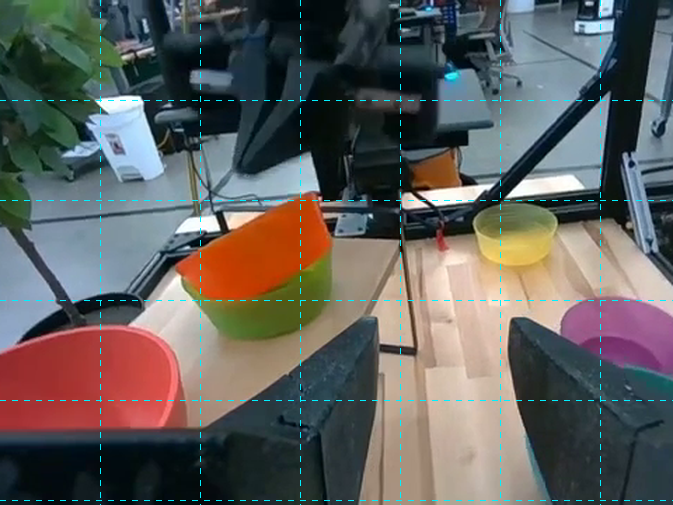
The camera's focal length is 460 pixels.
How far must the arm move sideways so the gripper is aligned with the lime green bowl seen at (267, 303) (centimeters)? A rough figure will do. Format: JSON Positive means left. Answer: {"left_cm": 11}
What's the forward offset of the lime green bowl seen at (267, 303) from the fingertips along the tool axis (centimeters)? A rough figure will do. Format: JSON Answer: {"answer_cm": 20}
